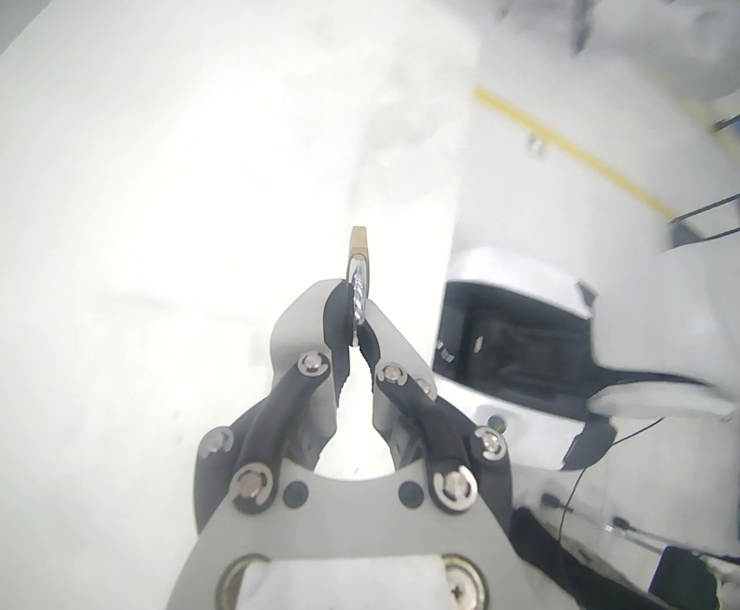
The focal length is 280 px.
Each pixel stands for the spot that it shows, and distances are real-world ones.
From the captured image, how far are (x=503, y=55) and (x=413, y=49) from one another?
170.5 cm

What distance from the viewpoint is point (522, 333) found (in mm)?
751

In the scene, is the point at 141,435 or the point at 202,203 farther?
the point at 202,203

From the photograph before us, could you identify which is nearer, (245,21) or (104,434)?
(104,434)

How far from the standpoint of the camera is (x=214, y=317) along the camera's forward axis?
0.277m

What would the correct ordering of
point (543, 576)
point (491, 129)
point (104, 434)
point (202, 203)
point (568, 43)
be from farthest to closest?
1. point (568, 43)
2. point (491, 129)
3. point (543, 576)
4. point (202, 203)
5. point (104, 434)

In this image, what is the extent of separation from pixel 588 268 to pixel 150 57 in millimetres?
1834

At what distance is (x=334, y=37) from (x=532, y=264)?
0.759m

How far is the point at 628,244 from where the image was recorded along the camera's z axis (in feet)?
5.087

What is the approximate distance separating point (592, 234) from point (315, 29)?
67.99 inches

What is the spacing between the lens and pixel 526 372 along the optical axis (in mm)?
691

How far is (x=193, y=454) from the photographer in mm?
252

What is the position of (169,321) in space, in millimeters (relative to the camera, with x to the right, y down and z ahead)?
(-186, 17, 264)

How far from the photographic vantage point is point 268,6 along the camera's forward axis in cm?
37.0

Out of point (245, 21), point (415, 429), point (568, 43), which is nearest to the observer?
point (415, 429)

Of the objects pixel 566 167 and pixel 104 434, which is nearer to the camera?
pixel 104 434

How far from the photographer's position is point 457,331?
815 millimetres

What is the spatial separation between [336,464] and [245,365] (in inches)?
5.62

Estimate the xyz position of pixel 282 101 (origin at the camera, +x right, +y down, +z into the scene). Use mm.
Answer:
(-99, -262, 346)

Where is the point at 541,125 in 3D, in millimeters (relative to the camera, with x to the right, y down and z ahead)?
(1038, -1019, 1499)

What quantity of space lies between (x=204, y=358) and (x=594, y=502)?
168.4cm

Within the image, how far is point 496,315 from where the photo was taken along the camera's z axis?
78.6 cm

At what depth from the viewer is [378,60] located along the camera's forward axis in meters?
0.412
